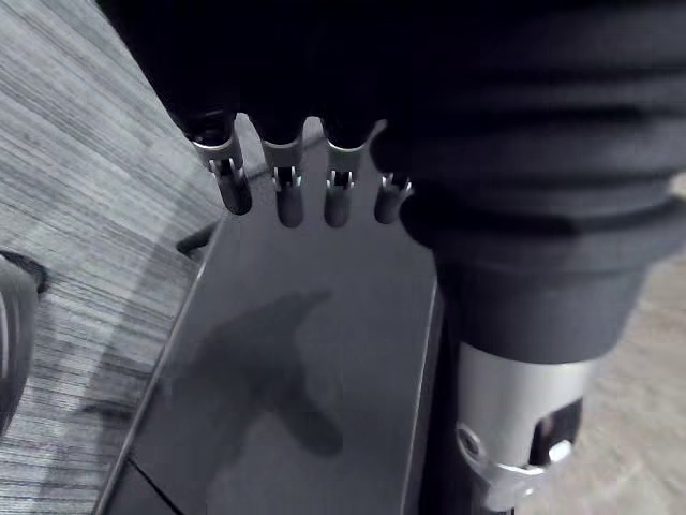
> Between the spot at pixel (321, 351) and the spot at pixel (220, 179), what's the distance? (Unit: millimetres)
131 mm
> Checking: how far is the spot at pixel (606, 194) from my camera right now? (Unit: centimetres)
4.6 cm
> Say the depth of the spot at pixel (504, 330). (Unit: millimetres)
64 mm
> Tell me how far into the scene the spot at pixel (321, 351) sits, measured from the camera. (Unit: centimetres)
22.3 cm
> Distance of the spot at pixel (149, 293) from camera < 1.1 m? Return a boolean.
true
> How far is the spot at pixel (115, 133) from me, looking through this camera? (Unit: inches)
23.4 in
